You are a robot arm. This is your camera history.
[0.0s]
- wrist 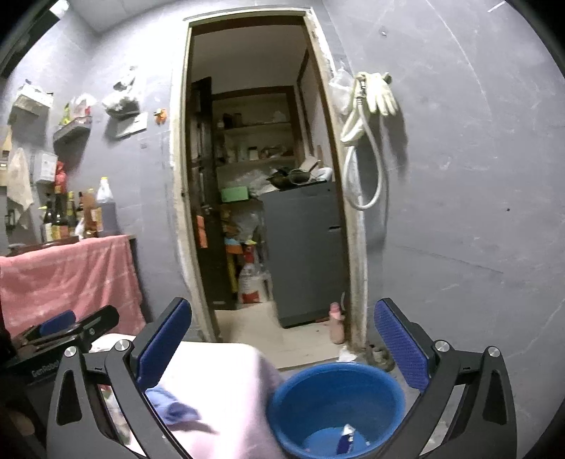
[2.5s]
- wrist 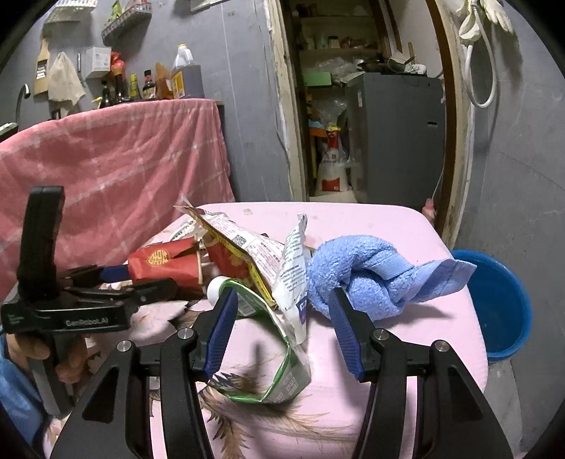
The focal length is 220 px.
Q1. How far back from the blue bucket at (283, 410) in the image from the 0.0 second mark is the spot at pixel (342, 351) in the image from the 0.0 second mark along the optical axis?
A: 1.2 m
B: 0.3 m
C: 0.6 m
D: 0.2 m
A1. C

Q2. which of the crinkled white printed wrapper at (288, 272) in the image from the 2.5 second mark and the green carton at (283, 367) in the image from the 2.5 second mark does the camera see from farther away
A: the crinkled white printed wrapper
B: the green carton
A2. A

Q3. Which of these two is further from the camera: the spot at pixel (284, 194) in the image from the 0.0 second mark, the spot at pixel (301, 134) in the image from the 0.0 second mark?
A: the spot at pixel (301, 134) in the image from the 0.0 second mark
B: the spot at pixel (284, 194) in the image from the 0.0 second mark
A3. A

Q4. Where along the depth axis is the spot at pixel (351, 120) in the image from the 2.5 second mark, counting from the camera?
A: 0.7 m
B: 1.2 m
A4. B

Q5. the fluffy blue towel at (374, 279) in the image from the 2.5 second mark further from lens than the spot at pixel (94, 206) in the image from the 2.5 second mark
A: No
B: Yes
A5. A

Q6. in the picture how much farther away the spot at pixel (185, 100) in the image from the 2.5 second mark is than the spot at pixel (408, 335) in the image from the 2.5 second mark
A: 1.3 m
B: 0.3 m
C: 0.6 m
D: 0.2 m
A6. B

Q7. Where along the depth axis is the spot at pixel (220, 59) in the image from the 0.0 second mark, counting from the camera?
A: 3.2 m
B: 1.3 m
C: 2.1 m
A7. B

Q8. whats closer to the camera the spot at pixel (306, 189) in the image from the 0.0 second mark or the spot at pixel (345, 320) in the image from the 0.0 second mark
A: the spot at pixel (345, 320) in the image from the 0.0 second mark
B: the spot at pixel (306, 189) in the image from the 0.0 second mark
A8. A

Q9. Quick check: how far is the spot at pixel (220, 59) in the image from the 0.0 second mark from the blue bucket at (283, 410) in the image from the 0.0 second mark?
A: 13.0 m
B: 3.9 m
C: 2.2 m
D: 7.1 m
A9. C

